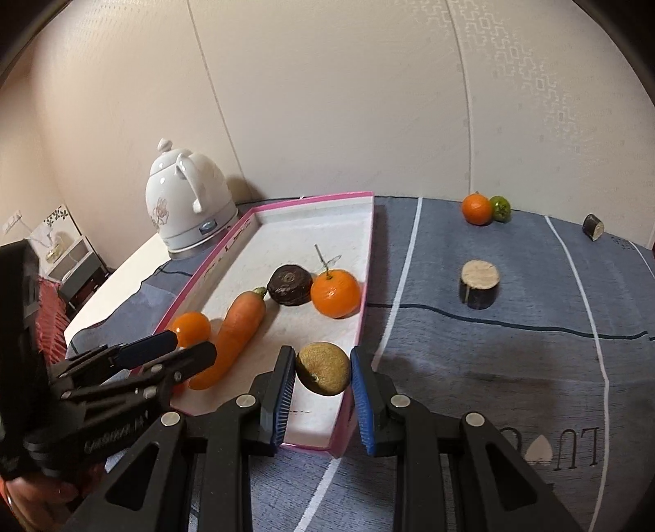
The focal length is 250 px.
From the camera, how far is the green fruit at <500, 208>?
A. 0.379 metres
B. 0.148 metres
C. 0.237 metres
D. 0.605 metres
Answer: C
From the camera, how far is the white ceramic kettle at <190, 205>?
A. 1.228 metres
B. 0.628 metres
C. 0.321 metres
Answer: C
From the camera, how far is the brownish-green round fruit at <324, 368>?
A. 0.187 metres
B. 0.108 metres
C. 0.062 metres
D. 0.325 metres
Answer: B
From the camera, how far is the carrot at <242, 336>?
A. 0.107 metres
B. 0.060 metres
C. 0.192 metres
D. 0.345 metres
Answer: C
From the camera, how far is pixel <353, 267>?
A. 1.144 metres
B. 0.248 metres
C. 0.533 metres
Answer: B
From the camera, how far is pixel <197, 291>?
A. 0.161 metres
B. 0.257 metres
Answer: B
